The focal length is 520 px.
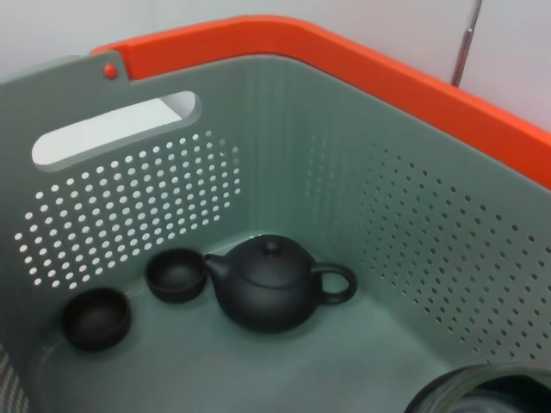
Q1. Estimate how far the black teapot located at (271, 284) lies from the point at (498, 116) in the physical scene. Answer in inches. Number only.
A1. 7.4

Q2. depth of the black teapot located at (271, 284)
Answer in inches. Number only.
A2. 14.9

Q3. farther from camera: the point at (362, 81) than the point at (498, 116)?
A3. Yes

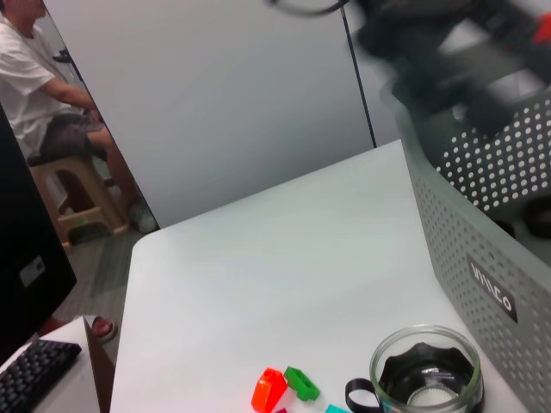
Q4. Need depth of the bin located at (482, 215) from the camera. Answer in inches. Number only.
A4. 12.1

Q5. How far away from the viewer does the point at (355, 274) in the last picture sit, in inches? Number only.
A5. 21.4

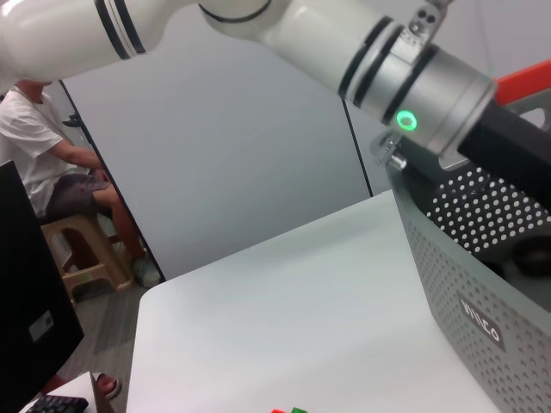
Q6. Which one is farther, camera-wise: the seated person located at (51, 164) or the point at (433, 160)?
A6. seated person located at (51, 164)

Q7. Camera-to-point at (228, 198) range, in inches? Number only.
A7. 33.8

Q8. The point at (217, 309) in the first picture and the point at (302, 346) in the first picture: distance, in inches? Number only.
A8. 2.9

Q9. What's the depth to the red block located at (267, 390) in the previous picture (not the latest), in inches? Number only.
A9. 17.0

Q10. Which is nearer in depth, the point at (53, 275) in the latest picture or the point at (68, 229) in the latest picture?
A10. point at (53, 275) in the latest picture

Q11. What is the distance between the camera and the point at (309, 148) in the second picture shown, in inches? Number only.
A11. 33.2

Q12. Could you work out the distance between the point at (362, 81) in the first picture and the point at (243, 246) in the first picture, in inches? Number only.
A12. 6.1

